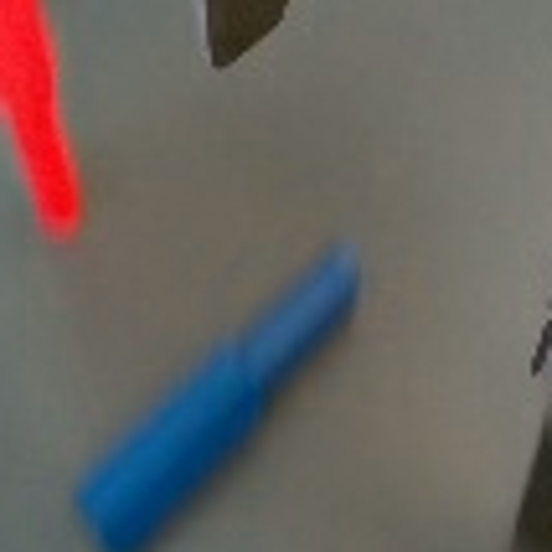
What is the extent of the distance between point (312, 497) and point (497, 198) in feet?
0.365

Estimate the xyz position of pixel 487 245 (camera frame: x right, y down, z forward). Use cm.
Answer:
(7.4, -0.8, 27.8)

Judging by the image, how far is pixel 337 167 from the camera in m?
0.301

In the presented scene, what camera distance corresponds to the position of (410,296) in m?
0.270

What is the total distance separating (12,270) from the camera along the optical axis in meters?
0.287

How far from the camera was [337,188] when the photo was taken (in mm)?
295

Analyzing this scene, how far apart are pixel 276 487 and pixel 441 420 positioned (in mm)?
53

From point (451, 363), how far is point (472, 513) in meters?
0.040

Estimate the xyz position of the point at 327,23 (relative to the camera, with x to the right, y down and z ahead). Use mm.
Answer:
(22, -79, 340)

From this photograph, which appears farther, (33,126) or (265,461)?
(33,126)

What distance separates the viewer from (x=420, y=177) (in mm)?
296

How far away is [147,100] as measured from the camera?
325 mm

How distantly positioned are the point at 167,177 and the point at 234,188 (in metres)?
0.026

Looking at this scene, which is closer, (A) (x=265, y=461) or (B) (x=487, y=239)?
(A) (x=265, y=461)

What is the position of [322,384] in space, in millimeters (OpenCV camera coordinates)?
(15, 26, 255)

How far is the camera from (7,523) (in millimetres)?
240

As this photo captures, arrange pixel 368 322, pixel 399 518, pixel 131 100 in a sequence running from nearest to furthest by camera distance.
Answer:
pixel 399 518, pixel 368 322, pixel 131 100

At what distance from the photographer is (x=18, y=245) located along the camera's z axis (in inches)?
11.51

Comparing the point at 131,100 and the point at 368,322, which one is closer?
the point at 368,322

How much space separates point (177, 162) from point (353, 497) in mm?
122

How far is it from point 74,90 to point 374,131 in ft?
0.391

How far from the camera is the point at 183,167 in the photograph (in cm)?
30.5

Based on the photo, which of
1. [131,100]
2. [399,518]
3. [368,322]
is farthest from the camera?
[131,100]
